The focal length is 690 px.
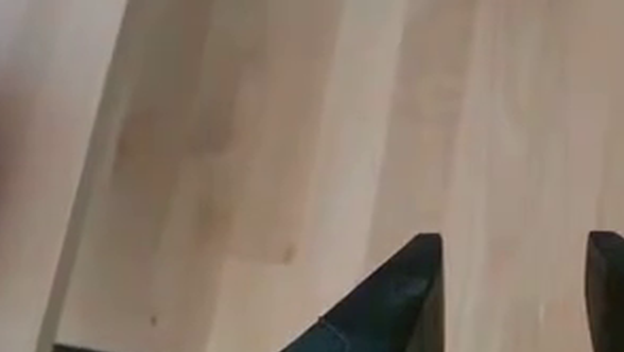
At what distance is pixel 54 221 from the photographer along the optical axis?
1.127 ft

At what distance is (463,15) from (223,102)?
17.5cm

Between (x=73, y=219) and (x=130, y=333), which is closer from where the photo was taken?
(x=73, y=219)

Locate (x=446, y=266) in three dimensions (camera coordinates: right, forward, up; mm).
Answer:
(84, 426, -57)

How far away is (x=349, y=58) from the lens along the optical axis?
0.472 m

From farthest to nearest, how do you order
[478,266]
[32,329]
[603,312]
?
[478,266] > [32,329] > [603,312]

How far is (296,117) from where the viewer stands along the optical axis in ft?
1.562

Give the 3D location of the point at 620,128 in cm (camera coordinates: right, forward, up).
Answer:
(19.4, 40.5, 3.0)

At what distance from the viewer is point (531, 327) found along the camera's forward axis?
403 mm

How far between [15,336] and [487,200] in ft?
0.847

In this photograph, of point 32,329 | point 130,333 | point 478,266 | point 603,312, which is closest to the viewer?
point 603,312

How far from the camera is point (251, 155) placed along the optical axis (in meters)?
0.481

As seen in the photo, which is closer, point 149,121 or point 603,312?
point 603,312

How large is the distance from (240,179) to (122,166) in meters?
0.088

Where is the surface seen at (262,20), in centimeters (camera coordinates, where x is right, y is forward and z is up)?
(-3.3, 49.8, 11.0)

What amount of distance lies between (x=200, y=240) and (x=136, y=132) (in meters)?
0.092

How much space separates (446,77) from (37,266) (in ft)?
0.843

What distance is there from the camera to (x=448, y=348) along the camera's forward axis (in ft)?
1.370

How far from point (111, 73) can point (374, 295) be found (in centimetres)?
29.7

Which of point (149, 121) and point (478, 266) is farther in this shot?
point (149, 121)

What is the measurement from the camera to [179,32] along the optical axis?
517 mm

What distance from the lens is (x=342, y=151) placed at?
461 millimetres

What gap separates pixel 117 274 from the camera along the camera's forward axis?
0.496 metres
